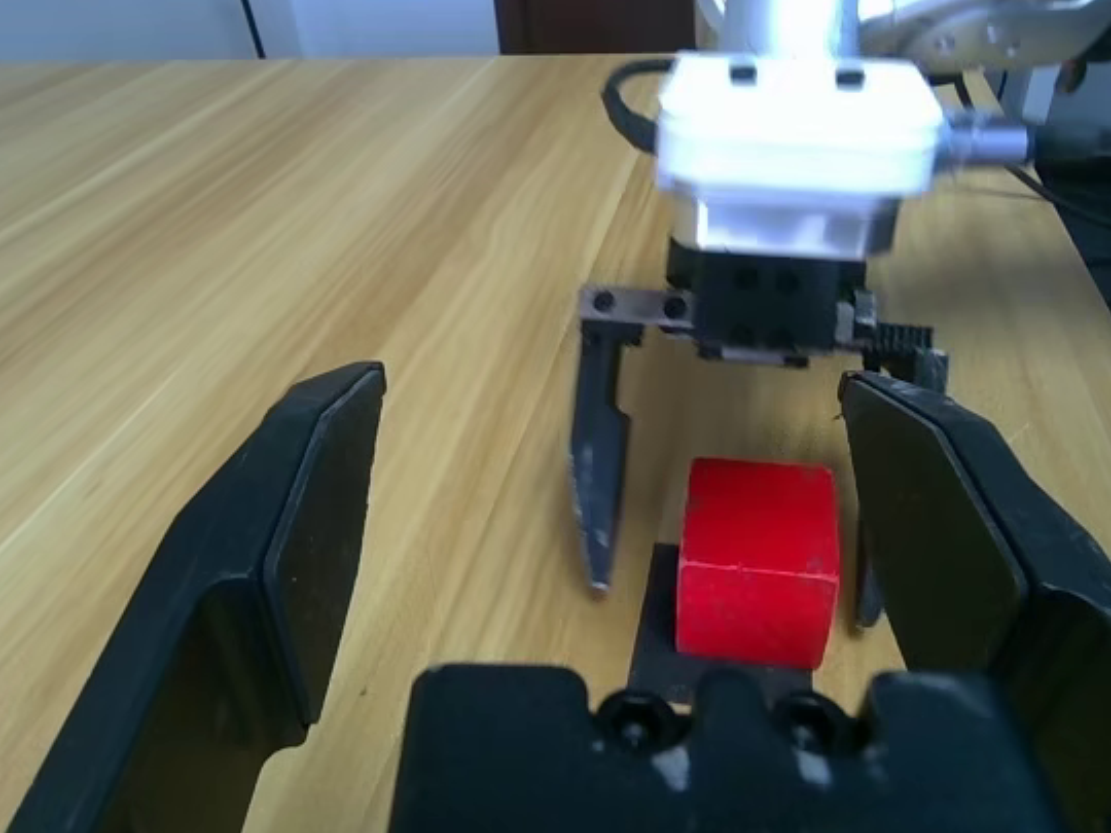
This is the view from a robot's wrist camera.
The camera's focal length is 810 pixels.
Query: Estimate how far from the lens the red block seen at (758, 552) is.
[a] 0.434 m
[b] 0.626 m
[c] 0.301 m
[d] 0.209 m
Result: [d] 0.209 m
